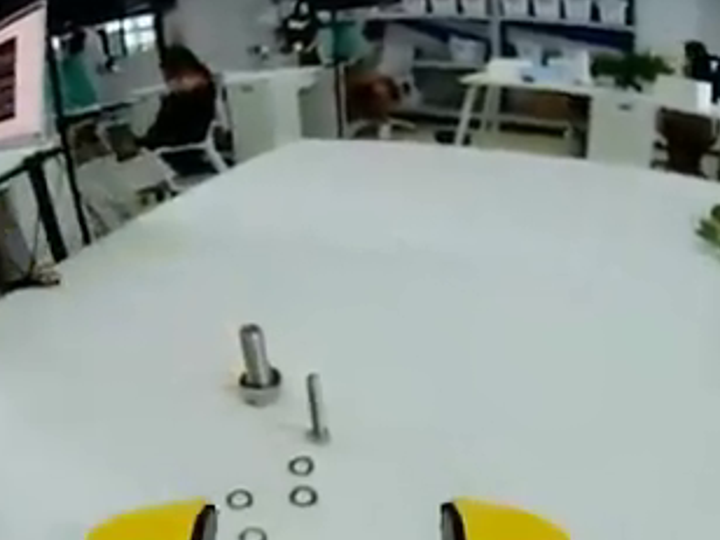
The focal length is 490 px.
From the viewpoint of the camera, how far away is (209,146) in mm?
2437

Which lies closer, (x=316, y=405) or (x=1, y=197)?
(x=316, y=405)

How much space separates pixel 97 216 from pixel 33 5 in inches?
75.93

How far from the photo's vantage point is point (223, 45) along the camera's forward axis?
19.432ft

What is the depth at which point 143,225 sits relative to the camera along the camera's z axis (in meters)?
0.805

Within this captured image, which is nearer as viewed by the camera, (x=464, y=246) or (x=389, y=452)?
(x=389, y=452)

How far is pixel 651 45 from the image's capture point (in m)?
4.158

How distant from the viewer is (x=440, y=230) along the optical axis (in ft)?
2.358

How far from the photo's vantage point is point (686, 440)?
0.324m

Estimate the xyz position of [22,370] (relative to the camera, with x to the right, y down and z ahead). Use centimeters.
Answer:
(-36.3, 10.8, 43.5)

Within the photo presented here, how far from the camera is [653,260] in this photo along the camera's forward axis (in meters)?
0.608

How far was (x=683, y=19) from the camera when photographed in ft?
12.664

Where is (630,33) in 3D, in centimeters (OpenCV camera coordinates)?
(290.4, -248.5, 422.7)

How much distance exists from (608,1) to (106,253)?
544.4 cm

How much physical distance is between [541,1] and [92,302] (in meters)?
5.456

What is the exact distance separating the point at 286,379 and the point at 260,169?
0.740 m

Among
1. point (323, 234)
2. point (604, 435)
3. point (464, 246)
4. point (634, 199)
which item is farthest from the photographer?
point (634, 199)

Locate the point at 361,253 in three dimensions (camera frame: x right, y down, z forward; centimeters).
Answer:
(0.2, -2.2, 65.5)

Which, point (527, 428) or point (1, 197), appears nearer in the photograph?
point (527, 428)

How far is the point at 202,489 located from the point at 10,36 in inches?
32.37

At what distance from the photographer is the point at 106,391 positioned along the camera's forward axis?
410 millimetres

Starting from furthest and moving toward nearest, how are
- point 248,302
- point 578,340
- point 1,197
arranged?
1. point 1,197
2. point 248,302
3. point 578,340

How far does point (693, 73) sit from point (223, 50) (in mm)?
5480
